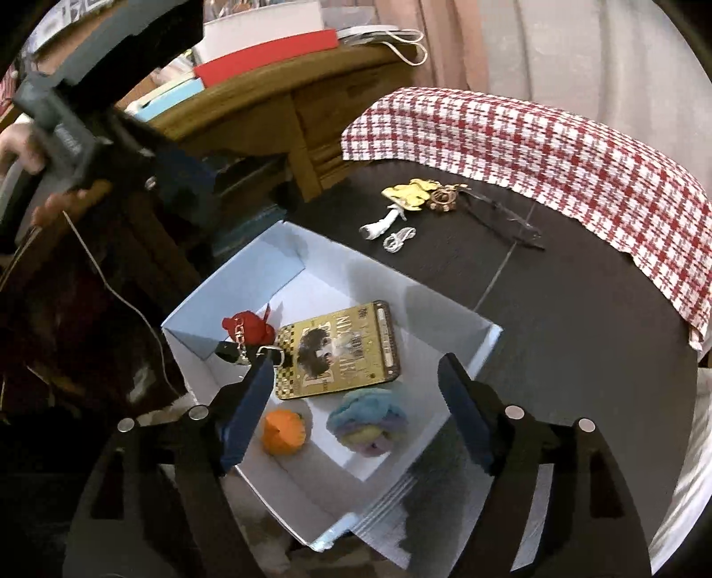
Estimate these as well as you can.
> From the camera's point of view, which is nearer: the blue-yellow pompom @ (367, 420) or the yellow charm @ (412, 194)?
the blue-yellow pompom
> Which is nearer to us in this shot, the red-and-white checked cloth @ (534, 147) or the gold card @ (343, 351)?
the gold card
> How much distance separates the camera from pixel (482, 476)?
14.0 centimetres
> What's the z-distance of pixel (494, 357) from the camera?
19.7 centimetres
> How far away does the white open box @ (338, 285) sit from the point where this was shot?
26.1 centimetres
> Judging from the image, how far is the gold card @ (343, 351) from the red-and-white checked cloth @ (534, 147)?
34.4 centimetres
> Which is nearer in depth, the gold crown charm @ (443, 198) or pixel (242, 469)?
pixel (242, 469)
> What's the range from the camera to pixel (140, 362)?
49.8 centimetres
